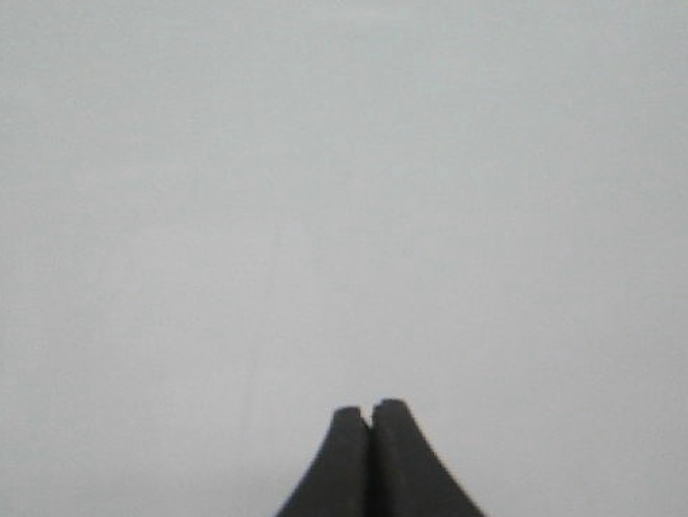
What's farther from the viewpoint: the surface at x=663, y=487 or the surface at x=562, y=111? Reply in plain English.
It's the surface at x=663, y=487.

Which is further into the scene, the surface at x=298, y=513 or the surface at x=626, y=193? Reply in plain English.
The surface at x=626, y=193 lies farther out.

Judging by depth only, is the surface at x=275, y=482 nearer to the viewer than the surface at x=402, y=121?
No.

